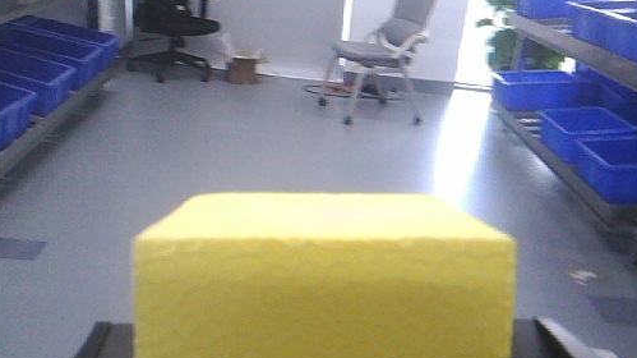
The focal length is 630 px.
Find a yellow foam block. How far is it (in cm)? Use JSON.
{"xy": [323, 315], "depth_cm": 8.2}
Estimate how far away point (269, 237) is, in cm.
8.0
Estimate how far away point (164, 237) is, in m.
0.080
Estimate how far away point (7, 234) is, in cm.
225.5
